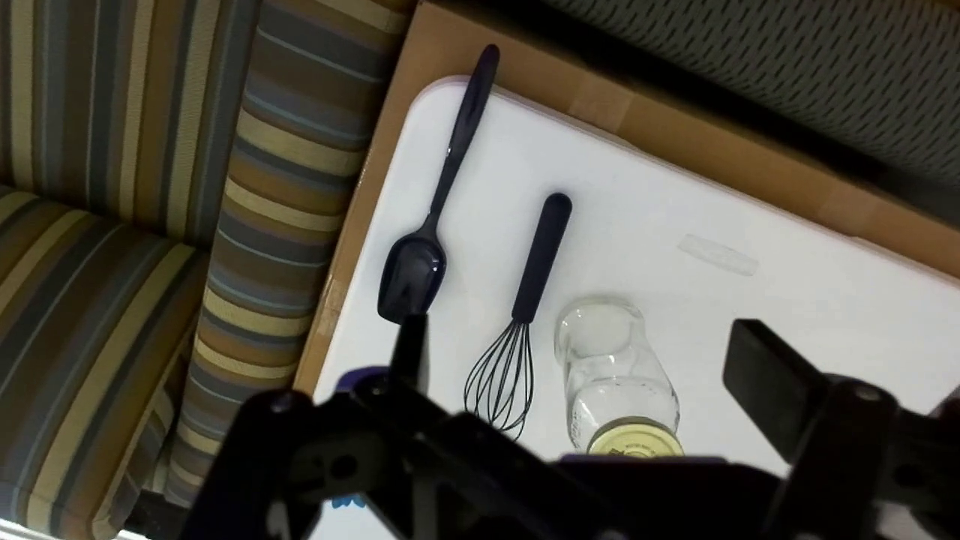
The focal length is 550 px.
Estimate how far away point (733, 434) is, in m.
0.60
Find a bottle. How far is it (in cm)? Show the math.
Location: (619, 375)
Edge pixels: (564, 386), (664, 371)
Size in pixels = sqrt((664 - 564)^2 + (386 - 371)^2) = 101 px
True size: about 8.4 cm
Distance = focal length * true size / size in pixels = 550 * 8.4 / 101 = 45.7 cm
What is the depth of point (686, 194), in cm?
48.2
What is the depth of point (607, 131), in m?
0.51
